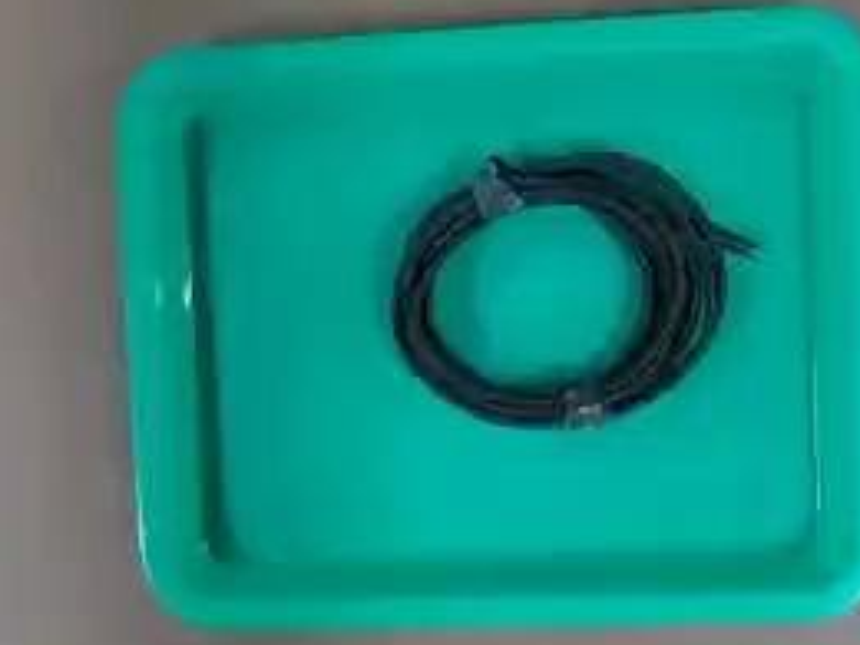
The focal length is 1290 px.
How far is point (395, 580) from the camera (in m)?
0.593
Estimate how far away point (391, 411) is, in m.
0.600
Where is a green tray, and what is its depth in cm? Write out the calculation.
Location: (315, 497)
Endpoints: (496, 29), (513, 628)
Size in pixels = √((513 - 496)² + (628 - 29)²) = 599 px
Actual size ≈ 26.7 cm
Distance = focal length × actual size / size in pixels = 1290 × 26.7 / 599 = 57.5 cm
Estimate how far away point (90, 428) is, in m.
0.617
